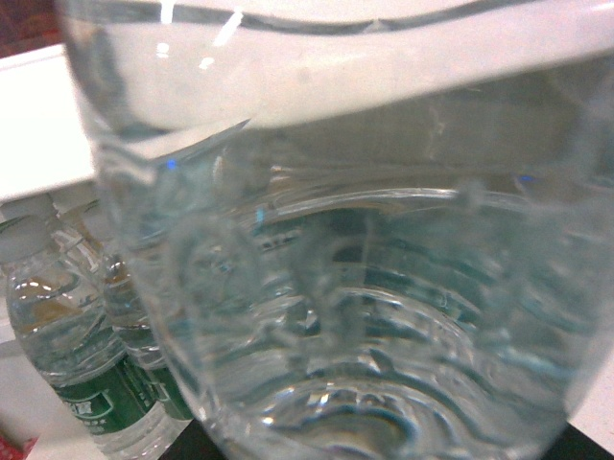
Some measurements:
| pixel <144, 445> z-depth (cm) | 29 |
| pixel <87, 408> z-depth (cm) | 26 |
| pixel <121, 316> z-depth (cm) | 24 |
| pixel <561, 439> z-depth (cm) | 7 |
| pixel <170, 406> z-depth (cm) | 27 |
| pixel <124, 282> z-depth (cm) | 24 |
